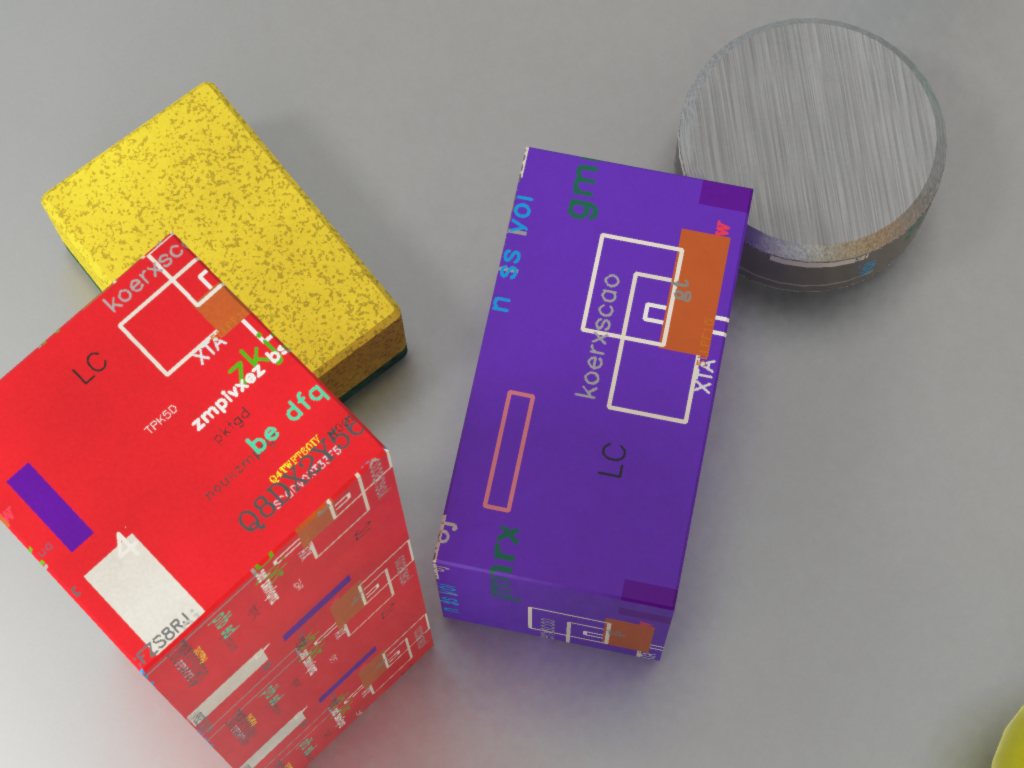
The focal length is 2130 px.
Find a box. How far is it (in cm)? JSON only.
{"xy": [213, 512], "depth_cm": 45.0}
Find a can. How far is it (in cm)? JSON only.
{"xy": [816, 149], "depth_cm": 67.2}
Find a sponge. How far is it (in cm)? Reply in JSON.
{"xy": [234, 233], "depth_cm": 66.1}
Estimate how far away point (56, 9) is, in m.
0.73
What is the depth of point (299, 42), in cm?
72.5
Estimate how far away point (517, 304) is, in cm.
61.4
